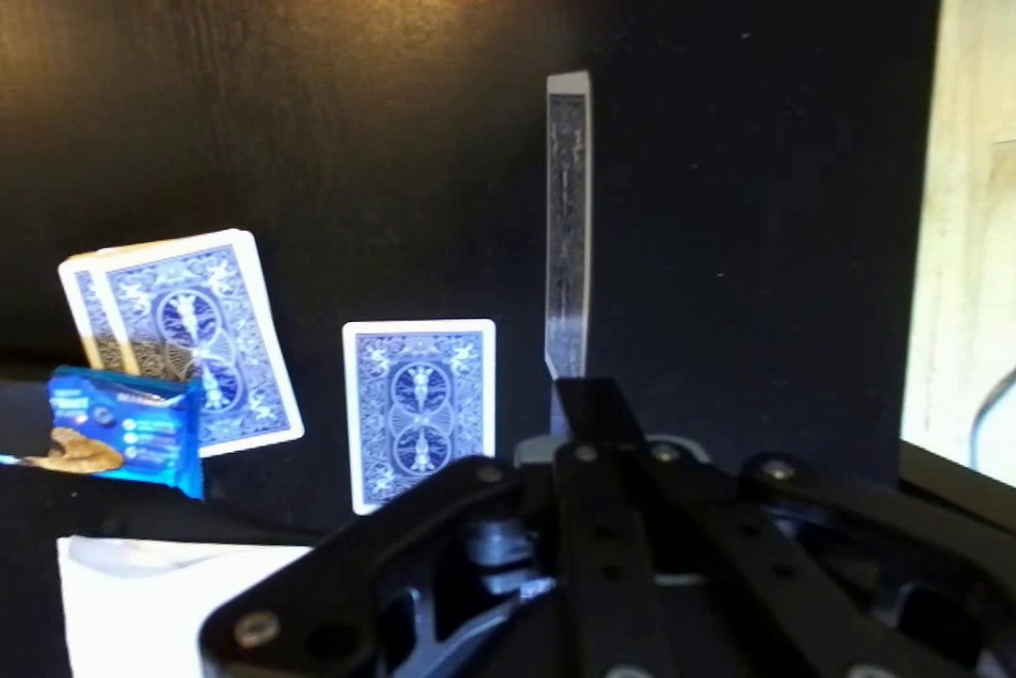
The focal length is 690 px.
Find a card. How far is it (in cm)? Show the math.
Location: (416, 361)
Endpoints: (348, 418), (494, 410)
Apparent span = sqrt((494 - 348)**2 + (418 - 410)**2) = 146 px
Actual span ~ 6.6 cm
Distance = focal length * actual span / apparent span = 690 * 6.6 / 146 = 31.2 cm
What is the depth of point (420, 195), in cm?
28.5
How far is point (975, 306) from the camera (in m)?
1.073
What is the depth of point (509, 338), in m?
0.302
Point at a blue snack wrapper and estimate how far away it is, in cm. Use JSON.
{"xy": [123, 417], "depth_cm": 28.5}
